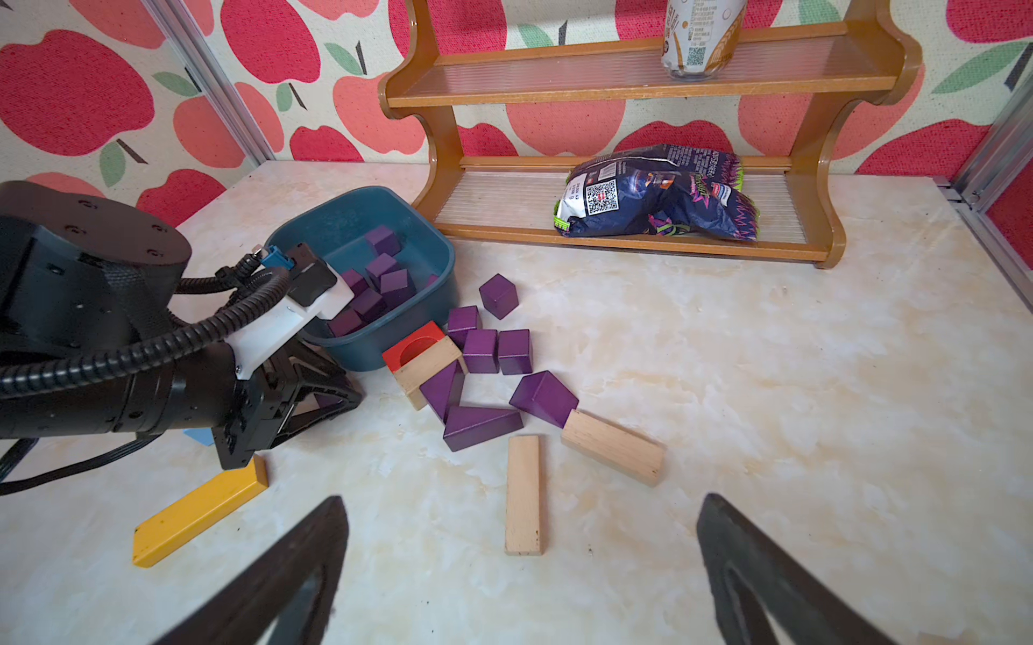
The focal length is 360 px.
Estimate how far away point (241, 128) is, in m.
0.722
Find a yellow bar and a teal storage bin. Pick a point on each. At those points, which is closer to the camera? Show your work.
Yellow bar: pixel (191, 516), depth ~ 28.5 cm
Teal storage bin: pixel (335, 224), depth ~ 48.1 cm
Compare the depths: 28.5 < 48.1
Answer: yellow bar
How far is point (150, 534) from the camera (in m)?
0.281
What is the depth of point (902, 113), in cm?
43.7
